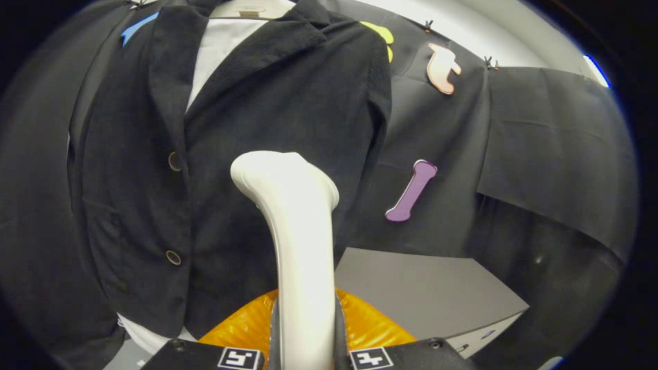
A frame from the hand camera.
Find the depth of the dark corduroy jacket near (226, 126). (in mm) 202 millimetres
From the garment steamer near (298, 247), how far is the dark corduroy jacket near (226, 126)? (in mm) 164 millimetres
Tell me how much more distant the white shirt near (218, 50) is than the garment steamer near (298, 247). (in mm) 76 millimetres
distance from camera to the spot at pixel (471, 283)? (in mm) 417 millimetres
How far does the camera sit from the spot at pixel (371, 282)? (in mm) 361 millimetres
Nearer to camera: the spot at pixel (453, 176), or the spot at pixel (175, 187)? The spot at pixel (175, 187)
What is the distance between the camera and the spot at pixel (350, 267)? (in mm) 403 millimetres
